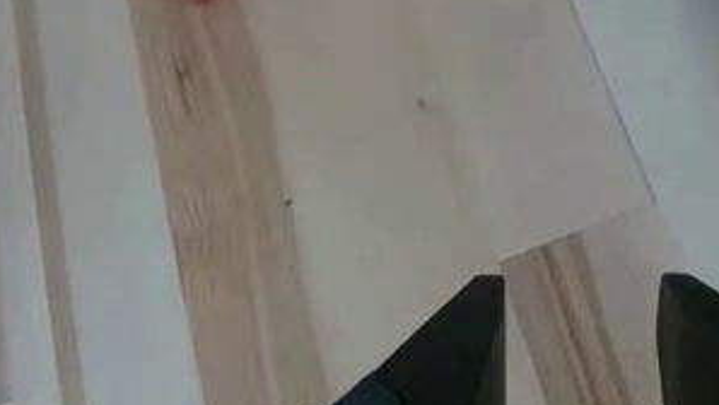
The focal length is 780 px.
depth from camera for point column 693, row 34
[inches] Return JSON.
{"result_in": 7.7}
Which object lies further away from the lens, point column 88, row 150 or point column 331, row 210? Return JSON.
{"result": "point column 88, row 150"}
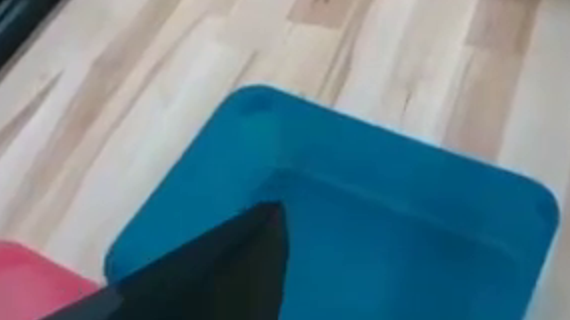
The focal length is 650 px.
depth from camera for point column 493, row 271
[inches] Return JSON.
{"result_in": 13.4}
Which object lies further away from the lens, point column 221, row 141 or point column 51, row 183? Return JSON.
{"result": "point column 51, row 183"}
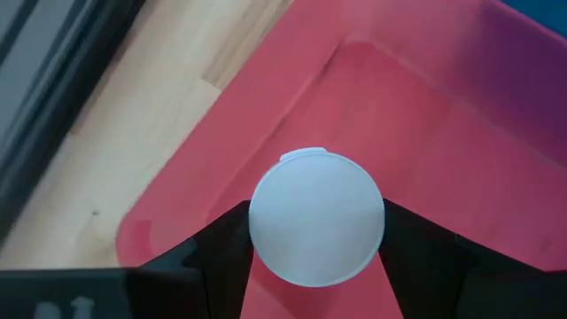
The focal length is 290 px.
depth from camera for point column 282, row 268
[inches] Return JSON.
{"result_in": 3.7}
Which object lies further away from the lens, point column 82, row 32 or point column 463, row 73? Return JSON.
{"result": "point column 82, row 32"}
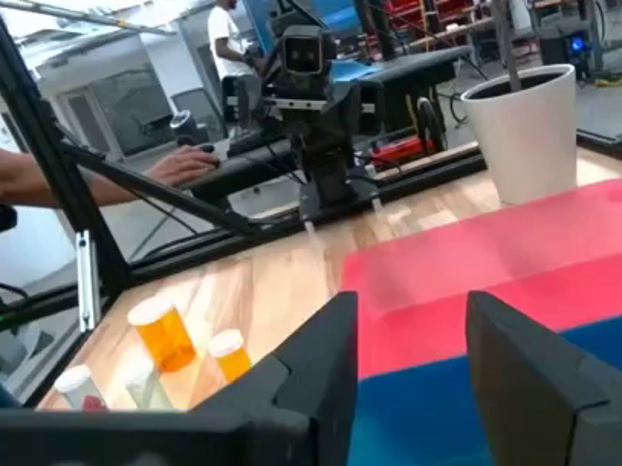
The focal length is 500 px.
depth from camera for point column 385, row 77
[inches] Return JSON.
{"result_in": 54.7}
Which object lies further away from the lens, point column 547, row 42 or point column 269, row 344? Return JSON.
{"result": "point column 547, row 42"}
